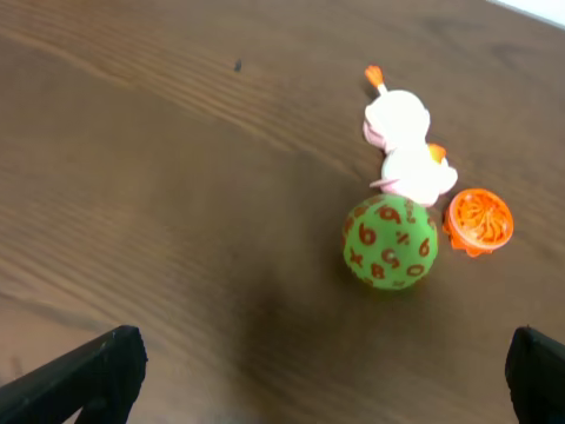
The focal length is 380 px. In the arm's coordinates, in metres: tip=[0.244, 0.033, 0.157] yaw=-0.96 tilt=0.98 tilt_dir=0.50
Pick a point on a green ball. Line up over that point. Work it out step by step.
Green ball: pixel (389, 229)
Spot straight below the gripper: (274, 394)
Error right in the picture ≈ 0.060 m
Error up in the picture ≈ 0.090 m
Picture right, in the arm's axes = (cos(yaw), sin(yaw)) = (cos(-0.96), sin(-0.96)) = (0.574, -0.819)
Picture up, in the arm's axes = (-sin(yaw), cos(yaw)) = (0.819, 0.574)
Move = error right × picture right + error up × picture up = 0.060 × (0.574, -0.819) + 0.090 × (0.819, 0.574) = (0.108, 0.003) m
New position = tip + move = (0.244, 0.033) + (0.108, 0.003) = (0.352, 0.036) m
Distance to move = √(0.108² + 0.003²) = 0.108 m
Lined up already (within 0.02 m)? 0.108 ≥ 0.02, so no
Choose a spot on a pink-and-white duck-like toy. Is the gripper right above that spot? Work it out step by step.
Pink-and-white duck-like toy: pixel (419, 177)
Spot straight below the gripper: (274, 394)
Error right in the picture ≈ 0.096 m
Error up in the picture ≈ 0.145 m
Picture right, in the arm's axes = (cos(yaw), sin(yaw)) = (cos(-0.96), sin(-0.96)) = (0.574, -0.819)
Picture up, in the arm's axes = (-sin(yaw), cos(yaw)) = (0.819, 0.574)
Move = error right × picture right + error up × picture up = 0.096 × (0.574, -0.819) + 0.145 × (0.819, 0.574) = (0.174, 0.005) m
New position = tip + move = (0.244, 0.033) + (0.174, 0.005) = (0.418, 0.038) m
Distance to move = √(0.174² + 0.005²) = 0.174 m
Lined up (within 0.02 m)? 0.174 ≥ 0.02, so no
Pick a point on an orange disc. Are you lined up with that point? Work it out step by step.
Orange disc: pixel (477, 217)
Spot straight below the gripper: (274, 394)
Error right in the picture ≈ 0.148 m
Error up in the picture ≈ 0.126 m
Picture right, in the arm's axes = (cos(yaw), sin(yaw)) = (cos(-0.96), sin(-0.96)) = (0.574, -0.819)
Picture up, in the arm's axes = (-sin(yaw), cos(yaw)) = (0.819, 0.574)
Move = error right × picture right + error up × picture up = 0.148 × (0.574, -0.819) + 0.126 × (0.819, 0.574) = (0.188, -0.049) m
New position = tip + move = (0.244, 0.033) + (0.188, -0.049) = (0.432, -0.016) m
Distance to move = √(0.188² + (-0.049)²) = 0.194 m
Lined up (within 0.02 m)? 0.194 ≥ 0.02, so no
